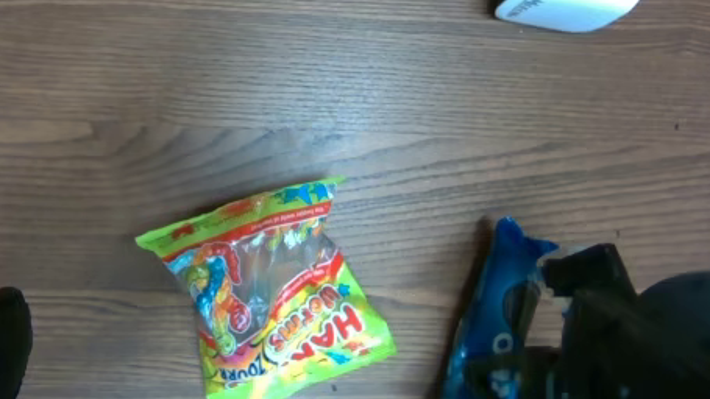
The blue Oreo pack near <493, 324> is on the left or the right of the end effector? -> Right.
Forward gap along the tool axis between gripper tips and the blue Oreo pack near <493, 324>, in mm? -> Approximately 202 millimetres.
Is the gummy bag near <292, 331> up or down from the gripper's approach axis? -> Down.
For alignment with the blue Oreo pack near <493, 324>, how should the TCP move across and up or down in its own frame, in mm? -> 150 millimetres right and 213 millimetres down.
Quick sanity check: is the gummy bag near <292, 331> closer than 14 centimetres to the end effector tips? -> No.
